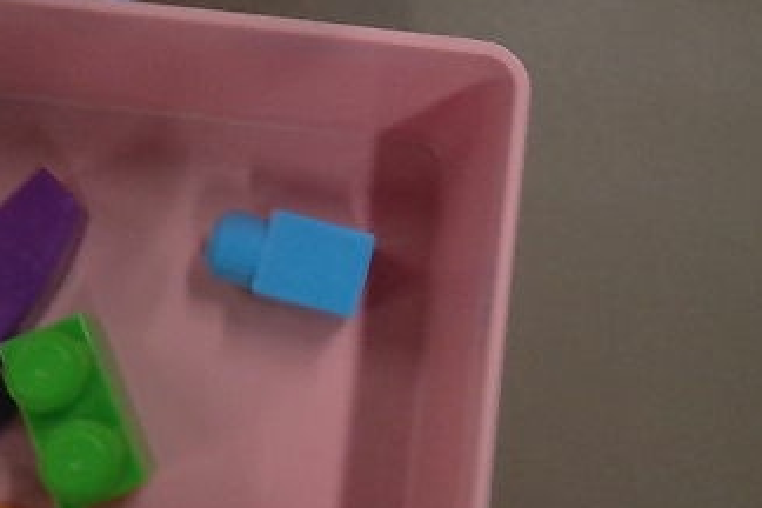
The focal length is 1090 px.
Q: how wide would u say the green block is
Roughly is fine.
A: About 34 mm.
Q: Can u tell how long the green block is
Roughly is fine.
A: About 64 mm.
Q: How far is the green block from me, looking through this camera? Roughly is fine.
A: About 368 mm.
